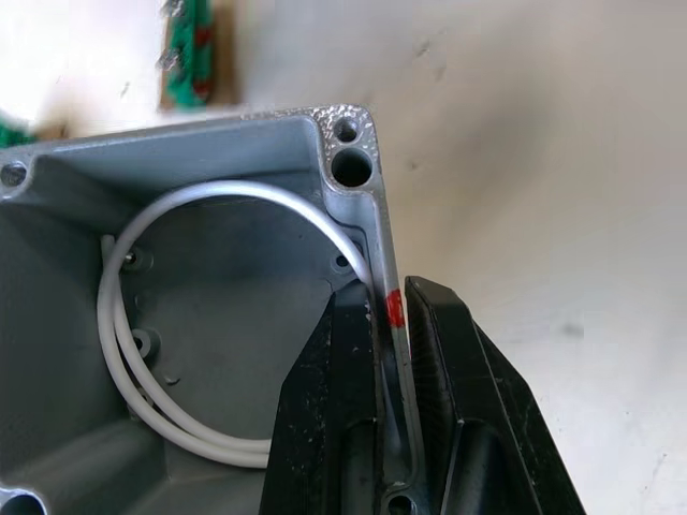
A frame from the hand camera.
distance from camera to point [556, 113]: 15 centimeters
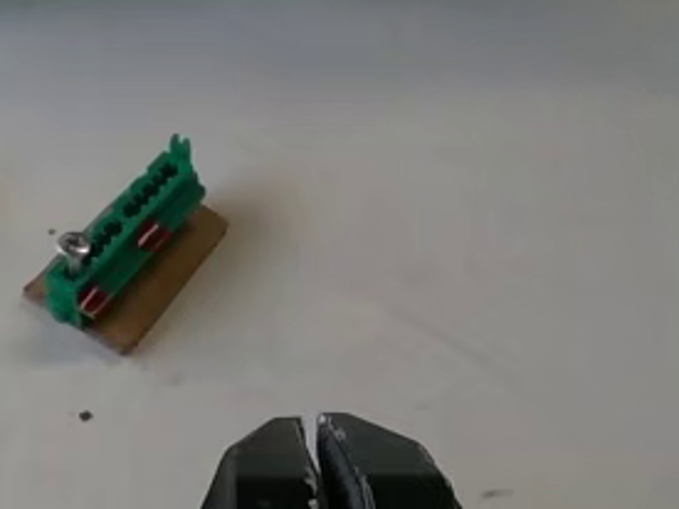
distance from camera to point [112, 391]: 20 centimeters
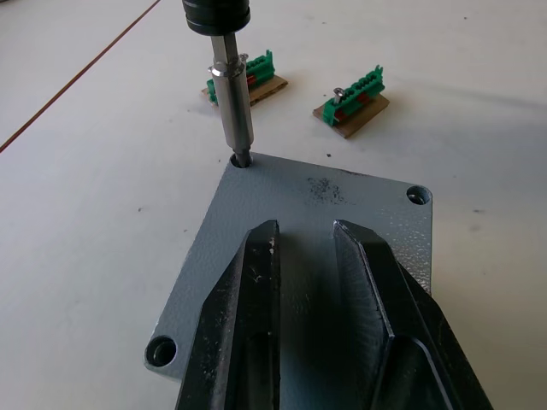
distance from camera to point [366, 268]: 7 centimeters
